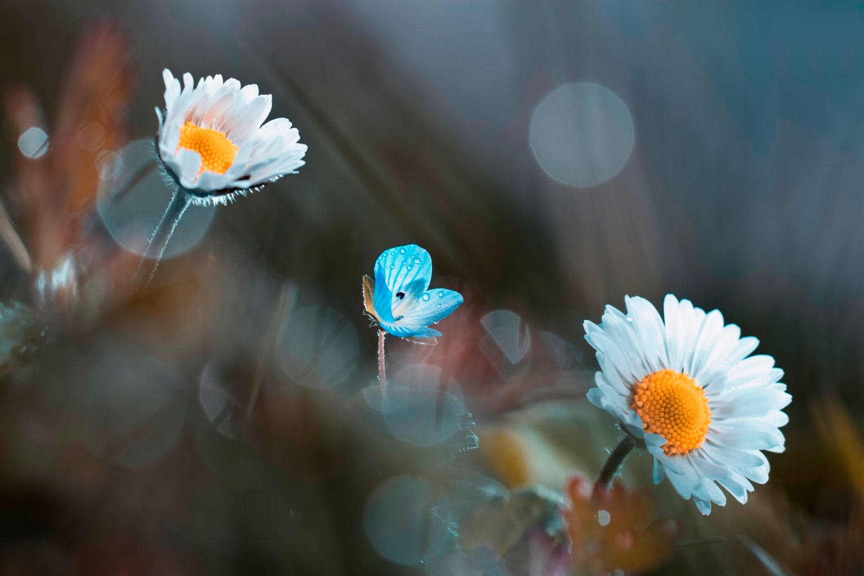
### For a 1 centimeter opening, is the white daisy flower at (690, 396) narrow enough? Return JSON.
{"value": false}

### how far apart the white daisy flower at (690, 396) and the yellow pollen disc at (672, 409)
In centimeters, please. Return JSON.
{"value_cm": 0.3}

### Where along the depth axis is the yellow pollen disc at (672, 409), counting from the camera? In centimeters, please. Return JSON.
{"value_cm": 7.0}

